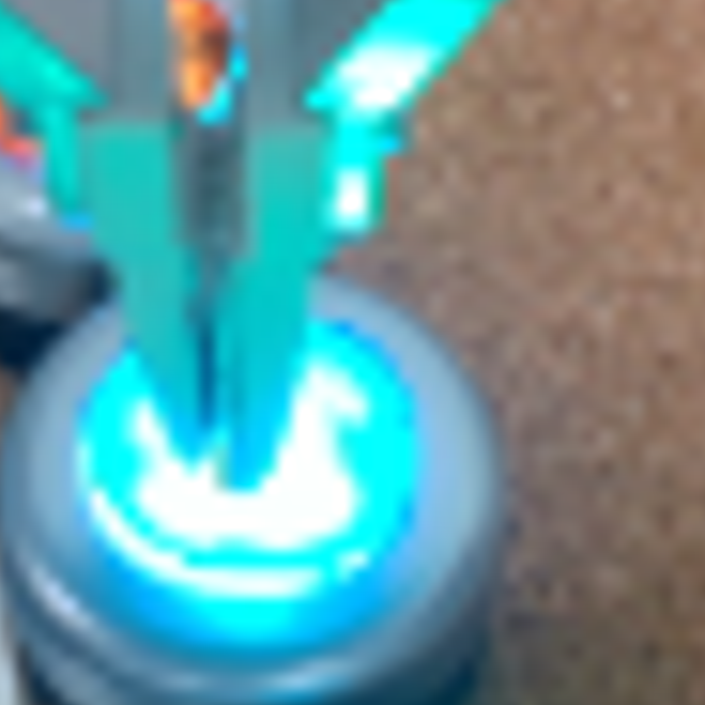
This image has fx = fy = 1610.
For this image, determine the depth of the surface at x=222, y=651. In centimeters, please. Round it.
20 centimeters or so.
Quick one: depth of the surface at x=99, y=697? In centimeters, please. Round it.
Roughly 20 centimeters from the viewpoint.
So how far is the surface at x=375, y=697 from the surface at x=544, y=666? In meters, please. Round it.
That's roughly 0.04 meters.
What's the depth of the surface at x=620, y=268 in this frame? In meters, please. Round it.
Close to 0.28 meters.
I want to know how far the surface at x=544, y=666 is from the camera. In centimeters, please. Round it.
23 centimeters.
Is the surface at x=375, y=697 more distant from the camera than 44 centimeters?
no
